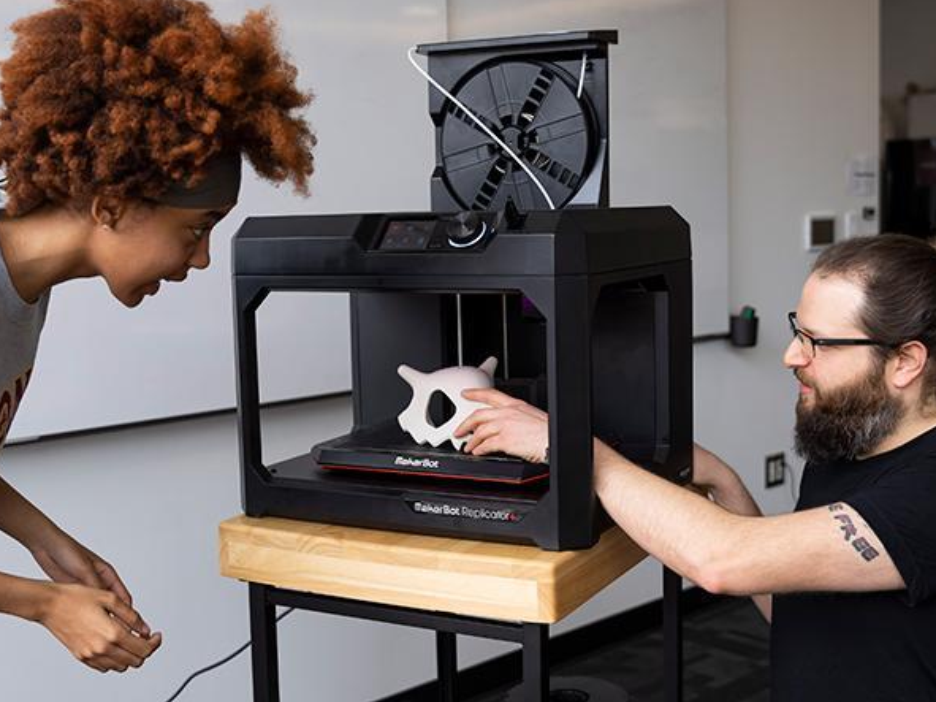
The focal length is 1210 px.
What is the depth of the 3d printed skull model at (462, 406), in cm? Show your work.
Edges: (397, 369), (496, 368)
Actual size ≈ 11.4 cm
Apparent size = sqrt((496 - 397)^2 + (369 - 368)^2) = 99 px
Depth = focal length * actual size / apparent size = 1210 * 11.4 / 99 = 139.3 cm
